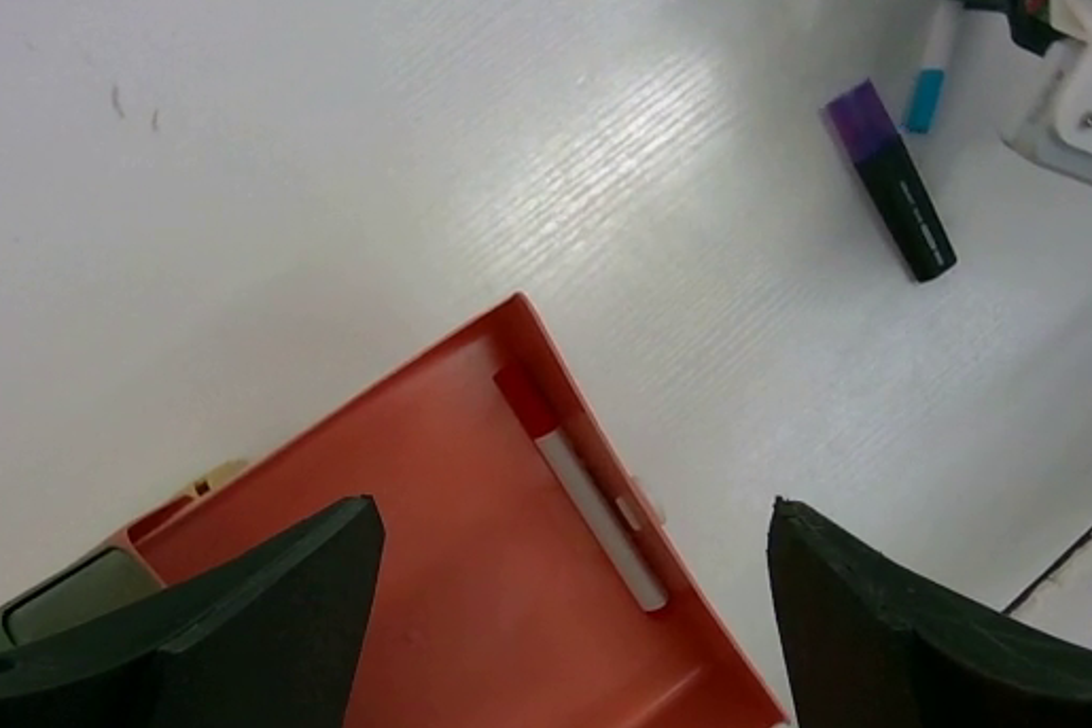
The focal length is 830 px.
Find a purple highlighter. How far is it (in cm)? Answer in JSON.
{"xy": [866, 132], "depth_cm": 41.0}
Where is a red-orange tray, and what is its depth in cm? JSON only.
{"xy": [533, 716], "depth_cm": 33.9}
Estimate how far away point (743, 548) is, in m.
0.430
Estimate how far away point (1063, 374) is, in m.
0.459
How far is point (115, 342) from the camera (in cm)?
36.2
